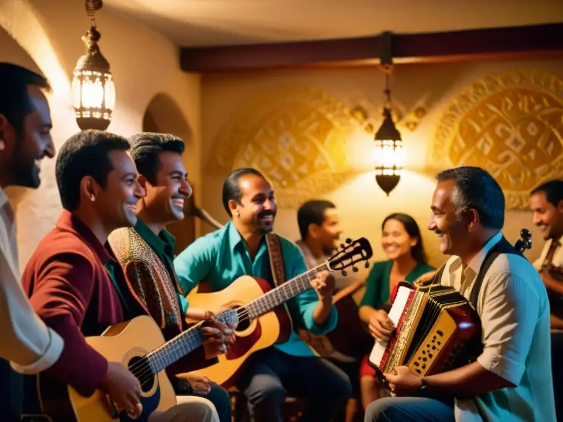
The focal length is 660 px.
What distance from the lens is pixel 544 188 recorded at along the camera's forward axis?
4477 millimetres

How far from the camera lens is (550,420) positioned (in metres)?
2.29

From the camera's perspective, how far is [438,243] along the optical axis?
5.47 m

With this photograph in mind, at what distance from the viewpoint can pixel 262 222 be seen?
3.54 meters

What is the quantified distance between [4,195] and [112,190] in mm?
474

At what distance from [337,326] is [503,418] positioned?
87.8 inches

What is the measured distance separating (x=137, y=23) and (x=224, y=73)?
1365mm

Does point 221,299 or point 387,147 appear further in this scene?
point 387,147

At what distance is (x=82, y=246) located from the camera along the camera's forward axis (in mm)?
1943

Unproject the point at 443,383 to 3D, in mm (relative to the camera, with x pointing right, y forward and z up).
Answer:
(550, 2248, -587)

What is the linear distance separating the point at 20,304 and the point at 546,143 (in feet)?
15.4

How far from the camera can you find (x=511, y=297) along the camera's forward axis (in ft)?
7.20

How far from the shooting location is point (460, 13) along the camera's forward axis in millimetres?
4605

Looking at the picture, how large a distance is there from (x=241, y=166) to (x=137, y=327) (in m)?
3.91

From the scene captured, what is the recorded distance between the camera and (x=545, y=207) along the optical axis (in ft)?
14.5

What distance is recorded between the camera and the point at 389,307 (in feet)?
14.0

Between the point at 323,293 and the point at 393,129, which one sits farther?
the point at 393,129

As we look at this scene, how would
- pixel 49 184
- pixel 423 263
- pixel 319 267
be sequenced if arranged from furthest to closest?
pixel 423 263 > pixel 49 184 > pixel 319 267

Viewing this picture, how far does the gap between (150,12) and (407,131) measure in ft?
7.71

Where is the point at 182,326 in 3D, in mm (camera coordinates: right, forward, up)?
(-391, 2625, -459)

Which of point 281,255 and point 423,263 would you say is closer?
point 281,255

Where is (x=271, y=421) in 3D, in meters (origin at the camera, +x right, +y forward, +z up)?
(-0.05, 3.14, -1.00)

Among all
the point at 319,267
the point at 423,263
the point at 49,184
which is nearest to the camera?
the point at 319,267
